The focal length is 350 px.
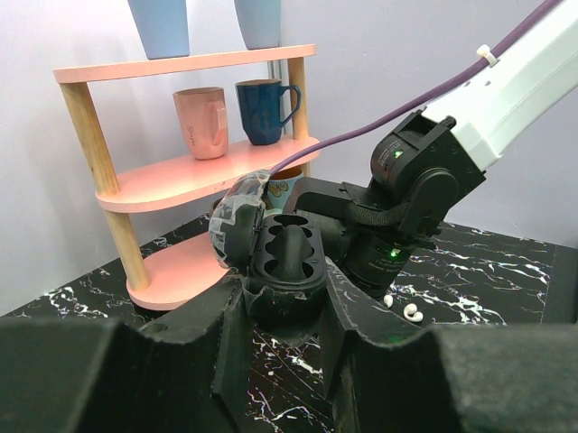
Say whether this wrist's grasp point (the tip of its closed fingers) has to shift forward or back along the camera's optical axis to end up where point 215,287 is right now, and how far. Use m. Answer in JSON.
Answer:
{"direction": "back", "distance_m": 0.045}

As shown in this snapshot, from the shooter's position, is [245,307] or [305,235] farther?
[305,235]

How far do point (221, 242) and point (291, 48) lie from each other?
0.508 meters

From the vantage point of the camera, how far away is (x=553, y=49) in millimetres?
239

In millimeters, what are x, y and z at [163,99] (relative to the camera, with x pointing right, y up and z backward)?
(-260, 246, -716)

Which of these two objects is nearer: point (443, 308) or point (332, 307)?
point (332, 307)

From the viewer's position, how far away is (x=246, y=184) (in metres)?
0.116

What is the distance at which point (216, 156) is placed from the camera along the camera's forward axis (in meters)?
0.609

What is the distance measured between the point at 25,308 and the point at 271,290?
67.3cm

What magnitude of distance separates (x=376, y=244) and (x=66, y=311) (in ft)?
1.768

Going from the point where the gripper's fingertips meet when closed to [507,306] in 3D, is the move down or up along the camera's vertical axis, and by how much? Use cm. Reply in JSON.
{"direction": "down", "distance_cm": 10.8}

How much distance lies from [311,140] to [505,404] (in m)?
0.665

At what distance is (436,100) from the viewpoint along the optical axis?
291mm

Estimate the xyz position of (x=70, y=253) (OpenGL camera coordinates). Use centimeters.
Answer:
(-40.7, -6.3, -64.7)

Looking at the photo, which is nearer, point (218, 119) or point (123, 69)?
point (123, 69)

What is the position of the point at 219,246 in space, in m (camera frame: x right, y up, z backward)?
(-0.021, -0.008, -0.102)

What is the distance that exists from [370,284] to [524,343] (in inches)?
11.58

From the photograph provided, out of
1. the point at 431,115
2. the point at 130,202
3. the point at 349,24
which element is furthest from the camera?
the point at 349,24

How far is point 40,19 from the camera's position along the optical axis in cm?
52.9

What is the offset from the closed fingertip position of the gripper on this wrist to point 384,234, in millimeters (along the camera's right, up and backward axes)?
(81, 6, -148)

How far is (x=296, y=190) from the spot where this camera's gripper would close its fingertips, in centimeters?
14.6

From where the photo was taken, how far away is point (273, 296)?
10.2 cm

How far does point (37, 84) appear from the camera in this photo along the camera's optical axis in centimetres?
54.5

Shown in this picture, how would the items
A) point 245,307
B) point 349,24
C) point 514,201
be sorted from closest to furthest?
point 245,307
point 514,201
point 349,24

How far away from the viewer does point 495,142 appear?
26.2cm

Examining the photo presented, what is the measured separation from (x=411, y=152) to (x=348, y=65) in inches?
24.32

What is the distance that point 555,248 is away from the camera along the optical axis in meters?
0.636
